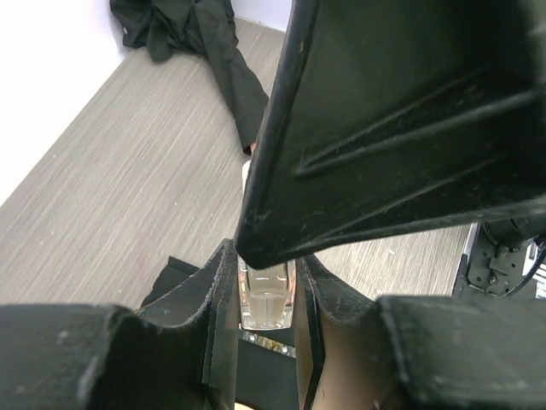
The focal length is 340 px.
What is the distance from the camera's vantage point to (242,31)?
0.690 m

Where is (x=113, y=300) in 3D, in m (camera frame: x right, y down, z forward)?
(-0.232, 0.136, 0.483)

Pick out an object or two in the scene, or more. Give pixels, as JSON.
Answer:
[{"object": "small clear bottle", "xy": [267, 296]}]

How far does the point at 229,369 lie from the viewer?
0.099 meters

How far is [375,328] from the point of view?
3.6 cm

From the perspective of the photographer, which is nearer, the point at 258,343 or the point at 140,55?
the point at 258,343

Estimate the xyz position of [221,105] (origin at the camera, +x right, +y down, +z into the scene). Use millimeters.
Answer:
(-96, -186, 615)

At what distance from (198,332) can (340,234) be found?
4.5cm

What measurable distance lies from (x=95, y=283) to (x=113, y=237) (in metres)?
0.073

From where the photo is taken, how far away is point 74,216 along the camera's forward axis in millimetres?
537

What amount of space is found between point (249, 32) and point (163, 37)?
0.570ft

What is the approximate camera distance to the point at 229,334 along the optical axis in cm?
9.9

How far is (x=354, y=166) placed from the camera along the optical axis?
0.254 feet

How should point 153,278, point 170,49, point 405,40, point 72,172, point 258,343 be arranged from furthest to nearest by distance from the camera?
point 170,49
point 72,172
point 153,278
point 258,343
point 405,40

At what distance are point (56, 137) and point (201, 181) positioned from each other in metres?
0.290

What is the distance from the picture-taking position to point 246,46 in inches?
26.48

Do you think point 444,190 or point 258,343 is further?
point 258,343

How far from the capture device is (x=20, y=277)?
500 mm
